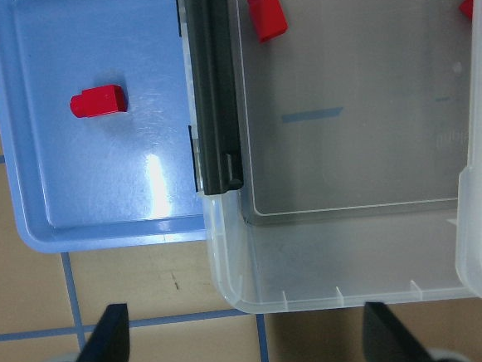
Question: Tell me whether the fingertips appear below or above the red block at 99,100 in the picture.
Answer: below

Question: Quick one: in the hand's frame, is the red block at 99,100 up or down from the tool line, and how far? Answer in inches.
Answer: up: 4.1

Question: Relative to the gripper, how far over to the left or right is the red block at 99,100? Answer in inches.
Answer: left: 5.9

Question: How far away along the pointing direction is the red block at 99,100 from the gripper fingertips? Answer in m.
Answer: 0.289

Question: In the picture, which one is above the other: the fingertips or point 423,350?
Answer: the fingertips

